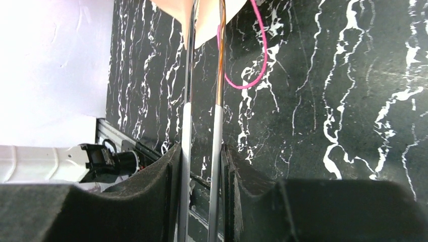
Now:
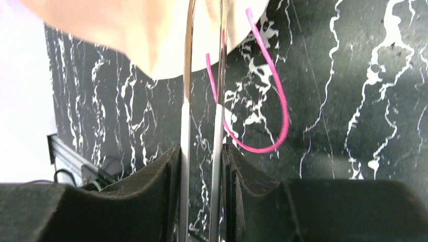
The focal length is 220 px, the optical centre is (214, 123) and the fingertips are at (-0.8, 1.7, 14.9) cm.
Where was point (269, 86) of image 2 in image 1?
[275, 61]
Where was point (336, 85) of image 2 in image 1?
[318, 57]
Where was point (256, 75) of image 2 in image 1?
[267, 54]
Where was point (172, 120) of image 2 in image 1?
[203, 93]
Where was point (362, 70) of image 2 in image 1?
[334, 46]
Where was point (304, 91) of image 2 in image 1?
[297, 62]
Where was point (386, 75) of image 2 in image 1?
[349, 47]
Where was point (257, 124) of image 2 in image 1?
[265, 88]
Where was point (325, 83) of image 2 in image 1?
[311, 56]
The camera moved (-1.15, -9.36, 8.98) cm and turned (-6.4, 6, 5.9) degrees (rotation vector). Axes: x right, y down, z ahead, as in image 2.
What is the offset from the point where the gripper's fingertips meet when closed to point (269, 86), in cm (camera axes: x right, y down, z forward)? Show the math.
In image 1: (275, 61)
Lens distortion: small
Without the rotation = (275, 61) rotated by (6.4, -6, -5.9) degrees = (245, 30)
Parallax in y = 30 - 86 = -56 px
Pixels from centre = 30 - 123 = -93 px
Depth = (focal length * move down - pixels from centre * move ahead) / parallax = (220 * (-9.36) - (-93) * 8.98) / (-56) = (-2059.2 - (-835.14)) / (-56) = -1224.06 / (-56) = 21.9 cm
Right of the camera = (x - centre x) * depth / focal length = (269 - 214) * 21.9 / 220 = 5.5 cm
Down from the camera = (y - centre y) * depth / focal length = (86 - 123) * 21.9 / 220 = -3.7 cm
Offset = (right, down, depth) - fingertips = (5.5, -3.7, 21.9) - (-0.8, 1.7, 14.9) = (6.3, -5.4, 7.0) cm
Would the fingertips close on that exact spot? no
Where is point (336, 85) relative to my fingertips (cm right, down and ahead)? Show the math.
In image 1: (318, 57)
Lens distortion: small
Without the rotation = (318, 57) rotated by (6.4, -6, -5.9) degrees = (286, 23)
Parallax in y = 23 - 85 = -62 px
Pixels from centre = 23 - 123 = -100 px
Depth = (focal length * move down - pixels from centre * move ahead) / parallax = (220 * (-9.36) - (-100) * 8.98) / (-62) = (-2059.2 - (-898)) / (-62) = -1161.2 / (-62) = 18.7 cm
Right of the camera: about 10.6 cm
Down from the camera: about -3.2 cm
Offset = (right, down, depth) - fingertips = (10.6, -3.2, 18.7) - (-0.8, 1.7, 14.9) = (11.4, -4.9, 3.8) cm
Would the fingertips close on that exact spot? no
